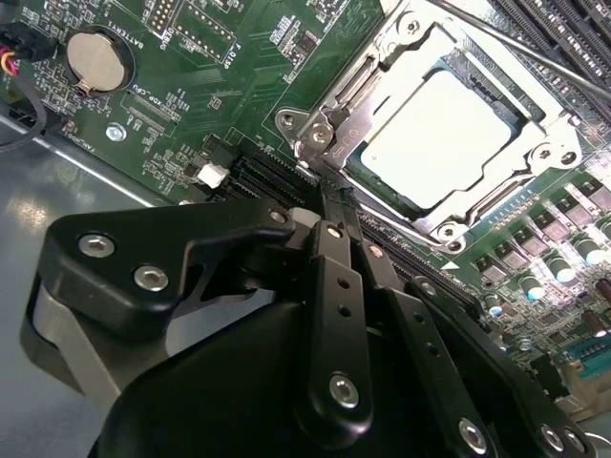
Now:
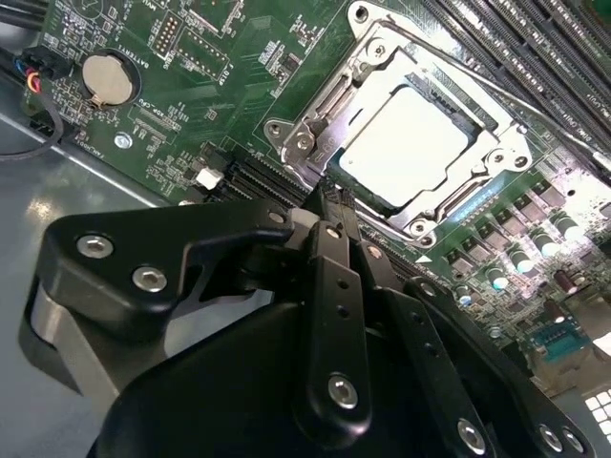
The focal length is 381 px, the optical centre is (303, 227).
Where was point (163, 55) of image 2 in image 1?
[160, 34]
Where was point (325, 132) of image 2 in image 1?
[345, 123]
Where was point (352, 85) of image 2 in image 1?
[379, 68]
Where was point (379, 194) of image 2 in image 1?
[404, 194]
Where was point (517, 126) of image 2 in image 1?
[569, 117]
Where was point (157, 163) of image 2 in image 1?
[154, 158]
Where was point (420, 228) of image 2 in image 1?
[449, 232]
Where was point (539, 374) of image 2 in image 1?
[575, 392]
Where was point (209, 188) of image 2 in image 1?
[212, 186]
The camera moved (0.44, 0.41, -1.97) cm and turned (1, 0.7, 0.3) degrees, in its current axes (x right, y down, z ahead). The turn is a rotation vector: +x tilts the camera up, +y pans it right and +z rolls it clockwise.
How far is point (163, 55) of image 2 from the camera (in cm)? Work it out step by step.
Match in image 1: (160, 34)
Lens distortion: small
With the camera's turn undone = (160, 34) rotated by (-1, -0.7, -0.3) degrees = (155, 42)
Shift in y = 42 - 55 = -13 px
Pixels from centre = 42 - 227 = -185 px
Depth = (focal length × move down - pixels from centre × move ahead) / shift = (381 × 0.41 - (-185) × (-1.97)) / (-13) = (156.21 - 364.45) / (-13) = -208.24 / (-13) = 16.0 cm
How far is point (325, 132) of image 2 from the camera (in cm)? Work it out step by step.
Match in image 1: (345, 123)
Lens distortion: small
With the camera's turn undone = (345, 123) rotated by (-1, -0.7, -0.3) degrees = (340, 130)
Shift in x = 340 - 325 = 15 px
Pixels from centre = 340 - 303 = 37 px
Depth = (focal length × move right - pixels from centre × move ahead) / shift = (381 × 0.44 - 37 × (-1.97)) / 15 = (167.64 - (-72.89)) / 15 = 240.53 / 15 = 16.0 cm
